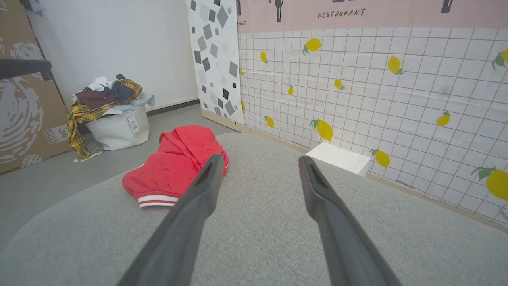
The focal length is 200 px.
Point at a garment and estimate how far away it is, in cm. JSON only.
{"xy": [157, 183], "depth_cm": 29.9}
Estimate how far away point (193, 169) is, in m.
0.313
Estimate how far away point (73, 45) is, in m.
1.328
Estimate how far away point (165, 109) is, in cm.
194.5
